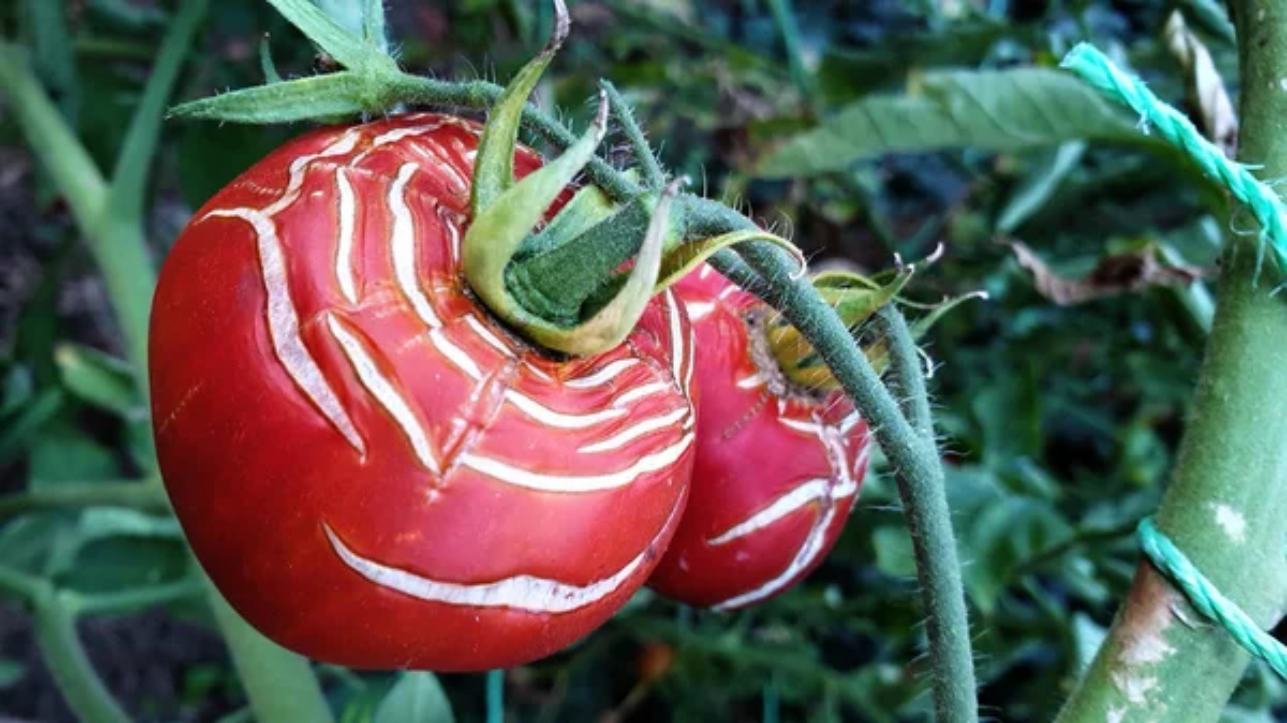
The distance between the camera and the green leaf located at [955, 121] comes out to 410 millimeters.
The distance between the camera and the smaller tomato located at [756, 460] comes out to 285 millimeters.
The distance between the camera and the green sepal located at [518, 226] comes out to 227 millimeters.
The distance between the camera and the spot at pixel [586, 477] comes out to 236 millimeters.
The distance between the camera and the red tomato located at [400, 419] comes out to 228 millimeters.
